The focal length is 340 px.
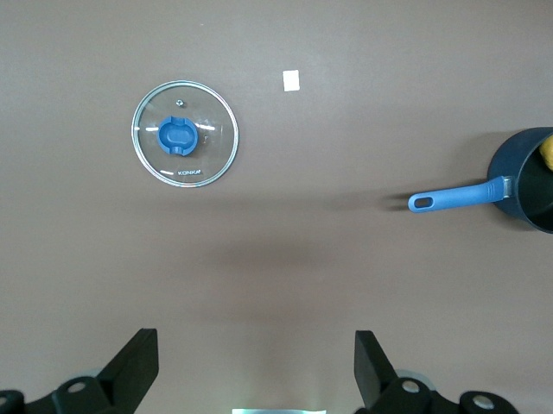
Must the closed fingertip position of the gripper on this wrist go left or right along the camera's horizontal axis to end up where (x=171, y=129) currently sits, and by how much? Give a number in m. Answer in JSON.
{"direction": "left", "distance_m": 0.154}

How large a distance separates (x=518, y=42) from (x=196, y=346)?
0.770 meters

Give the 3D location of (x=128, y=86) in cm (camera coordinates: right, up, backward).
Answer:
(-24.2, 19.9, -53.4)

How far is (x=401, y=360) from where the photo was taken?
2.187 feet

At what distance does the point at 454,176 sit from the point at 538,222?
0.165 meters

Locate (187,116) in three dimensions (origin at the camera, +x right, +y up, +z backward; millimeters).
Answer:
(-151, 155, -546)

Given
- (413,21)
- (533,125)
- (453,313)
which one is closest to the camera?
(413,21)

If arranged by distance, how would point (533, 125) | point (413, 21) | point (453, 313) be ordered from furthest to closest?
point (453, 313), point (533, 125), point (413, 21)

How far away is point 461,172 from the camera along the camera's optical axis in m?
0.581

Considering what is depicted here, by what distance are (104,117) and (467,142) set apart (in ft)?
2.003

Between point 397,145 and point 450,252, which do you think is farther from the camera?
point 450,252

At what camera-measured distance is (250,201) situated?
584 mm

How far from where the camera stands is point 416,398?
0.324 feet

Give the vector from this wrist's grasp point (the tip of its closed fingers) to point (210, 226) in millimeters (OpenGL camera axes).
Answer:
(-111, 34, -429)

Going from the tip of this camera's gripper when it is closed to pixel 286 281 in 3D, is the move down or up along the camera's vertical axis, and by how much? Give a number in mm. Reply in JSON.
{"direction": "down", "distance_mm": 69}

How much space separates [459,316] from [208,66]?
2.117 ft

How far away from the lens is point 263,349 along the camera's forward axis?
2.143 feet

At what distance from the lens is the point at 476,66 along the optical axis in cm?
53.9

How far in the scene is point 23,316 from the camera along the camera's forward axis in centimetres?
62.8

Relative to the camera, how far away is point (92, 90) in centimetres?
53.3

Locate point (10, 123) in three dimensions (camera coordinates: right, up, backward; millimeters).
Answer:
(-439, 143, -543)

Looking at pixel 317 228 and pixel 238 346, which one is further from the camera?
pixel 238 346

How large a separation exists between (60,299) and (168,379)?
0.259 metres

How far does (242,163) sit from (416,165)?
300 mm

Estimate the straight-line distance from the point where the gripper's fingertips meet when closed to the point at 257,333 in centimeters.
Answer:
51.2

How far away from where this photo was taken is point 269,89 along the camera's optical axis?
54.0cm
